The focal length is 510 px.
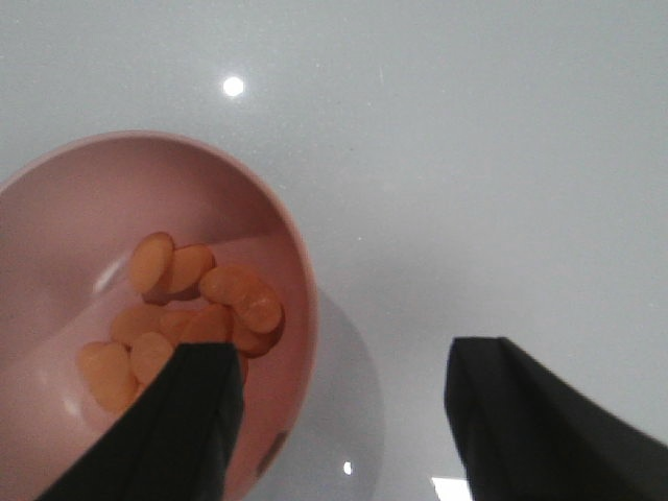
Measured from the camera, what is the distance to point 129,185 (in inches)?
7.88

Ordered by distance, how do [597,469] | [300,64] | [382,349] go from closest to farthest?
[597,469]
[382,349]
[300,64]

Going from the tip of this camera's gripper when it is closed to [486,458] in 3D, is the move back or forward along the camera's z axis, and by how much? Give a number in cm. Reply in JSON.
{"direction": "back", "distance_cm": 2.4}

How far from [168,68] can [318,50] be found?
0.247 ft

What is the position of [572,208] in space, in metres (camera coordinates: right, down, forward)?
(0.108, -0.014, 0.231)

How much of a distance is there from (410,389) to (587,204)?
0.373 ft

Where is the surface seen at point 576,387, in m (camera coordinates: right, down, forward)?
(0.102, 0.062, 0.215)

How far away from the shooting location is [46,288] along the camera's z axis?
0.700ft

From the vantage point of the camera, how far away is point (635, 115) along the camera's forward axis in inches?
9.37

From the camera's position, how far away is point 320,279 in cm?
23.3

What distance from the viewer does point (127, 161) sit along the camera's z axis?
7.59 inches

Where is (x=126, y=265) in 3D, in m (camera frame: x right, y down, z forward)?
(-0.089, 0.012, 0.227)

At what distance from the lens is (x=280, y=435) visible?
172 mm

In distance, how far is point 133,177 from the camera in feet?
0.650

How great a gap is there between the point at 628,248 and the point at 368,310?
11.6cm

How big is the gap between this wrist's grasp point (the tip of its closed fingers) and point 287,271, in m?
0.090

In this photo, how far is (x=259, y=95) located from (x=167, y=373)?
18.0cm

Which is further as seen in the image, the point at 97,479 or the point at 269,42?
the point at 269,42

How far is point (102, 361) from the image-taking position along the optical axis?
0.213m

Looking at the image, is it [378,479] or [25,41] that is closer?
[378,479]

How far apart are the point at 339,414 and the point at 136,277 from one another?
0.346 feet

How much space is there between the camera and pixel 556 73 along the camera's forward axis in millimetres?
245

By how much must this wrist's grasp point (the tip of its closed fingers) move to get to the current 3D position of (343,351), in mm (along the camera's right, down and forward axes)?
(3, 17, 108)

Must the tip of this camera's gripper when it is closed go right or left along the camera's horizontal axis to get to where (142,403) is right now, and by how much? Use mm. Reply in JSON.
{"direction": "left", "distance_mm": 36}

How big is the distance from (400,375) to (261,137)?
12.7cm

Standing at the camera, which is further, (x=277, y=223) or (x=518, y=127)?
(x=518, y=127)

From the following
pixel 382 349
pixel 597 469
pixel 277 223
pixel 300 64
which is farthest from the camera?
pixel 300 64
